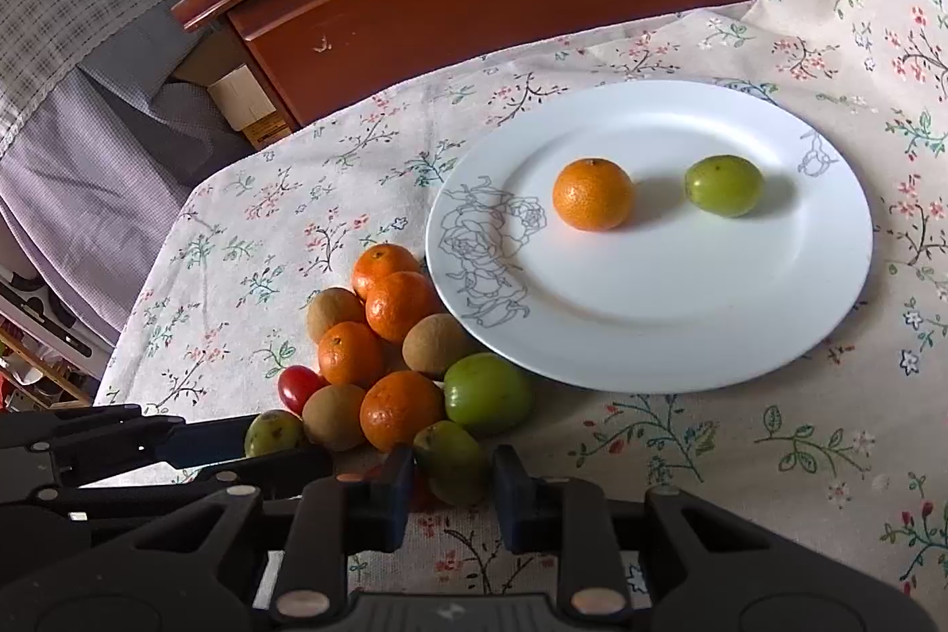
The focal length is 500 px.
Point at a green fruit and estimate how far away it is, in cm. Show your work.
Location: (488, 394)
Edge pixels: (445, 397), (531, 390)
Apparent span = √((531 − 445)² + (397 − 390)²) = 86 px
Real span ≈ 3.0 cm
Depth = focal length × real span ÷ apparent span = 500 × 3.0 ÷ 86 = 17.4 cm
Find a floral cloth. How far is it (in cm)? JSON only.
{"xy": [862, 452], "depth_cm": 12.3}
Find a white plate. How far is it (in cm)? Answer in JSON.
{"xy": [679, 300], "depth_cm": 17.8}
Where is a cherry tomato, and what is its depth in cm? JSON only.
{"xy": [297, 382], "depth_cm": 21.6}
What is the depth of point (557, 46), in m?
0.321
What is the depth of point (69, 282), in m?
0.543
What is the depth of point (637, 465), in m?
0.158
